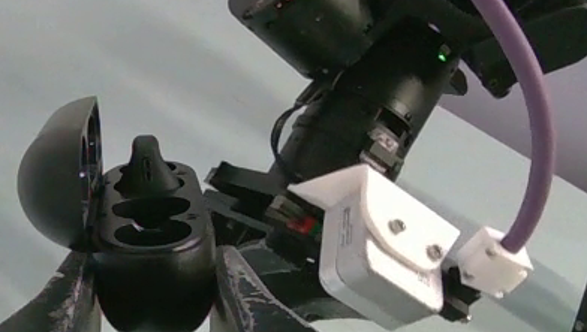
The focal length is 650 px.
In this image, the depth of point (343, 78) is roughly 32.5 centimetres.
As the crow flies, point (439, 238) to point (581, 6) is 11.9 centimetres.
As the crow flies, point (255, 181) to point (180, 231) is 19.9 centimetres.
The camera sees point (554, 262) at a depth of 71.0 centimetres.
Between point (439, 238) and point (255, 181), the one that comes first in depth is point (439, 238).
Seen from the camera, point (180, 231) lies at a depth of 12.6 centimetres.
The range from the camera to point (110, 96) is 63.4 centimetres.
